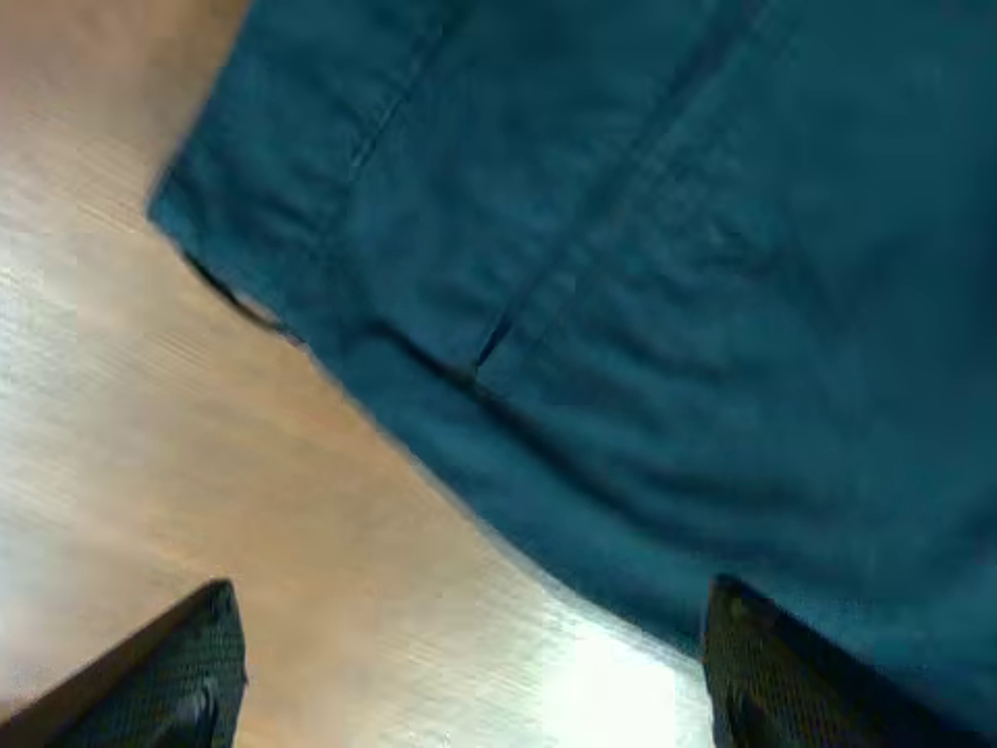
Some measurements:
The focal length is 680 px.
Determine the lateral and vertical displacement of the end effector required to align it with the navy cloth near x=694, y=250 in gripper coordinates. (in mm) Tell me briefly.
Move 61 millimetres right and 21 millimetres up.
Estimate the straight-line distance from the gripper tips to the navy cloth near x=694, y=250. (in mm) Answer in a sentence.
The Euclidean distance from the gripper fingertips to the navy cloth is 130 millimetres.
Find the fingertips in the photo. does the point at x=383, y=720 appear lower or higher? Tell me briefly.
In the photo, the point at x=383, y=720 appears lower than the fingertips.
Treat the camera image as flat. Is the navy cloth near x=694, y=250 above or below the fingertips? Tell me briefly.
The navy cloth near x=694, y=250 appears above the fingertips in the camera image.
